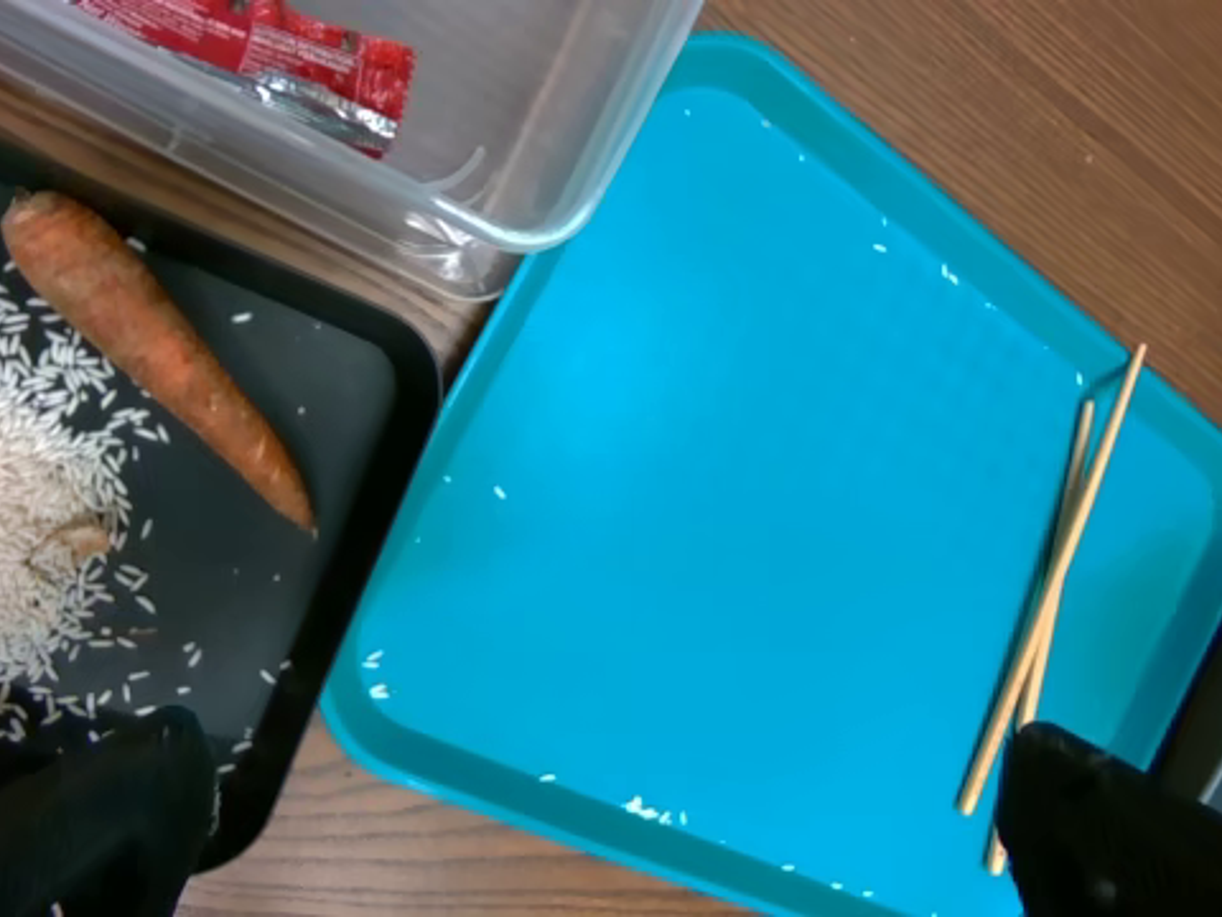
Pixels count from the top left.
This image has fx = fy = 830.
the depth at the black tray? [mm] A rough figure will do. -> 284mm
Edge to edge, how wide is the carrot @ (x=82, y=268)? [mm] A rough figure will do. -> 23mm
